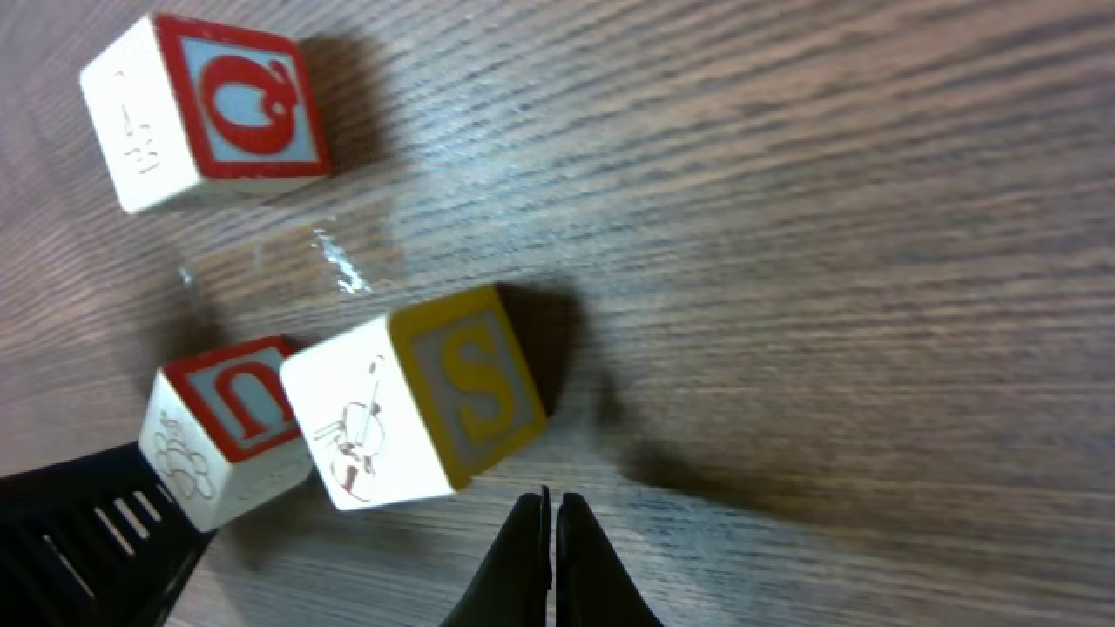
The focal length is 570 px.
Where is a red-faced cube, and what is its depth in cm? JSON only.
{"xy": [222, 444], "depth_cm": 11.9}
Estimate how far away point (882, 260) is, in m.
0.075
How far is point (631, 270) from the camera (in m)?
0.094
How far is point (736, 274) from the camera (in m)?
0.085
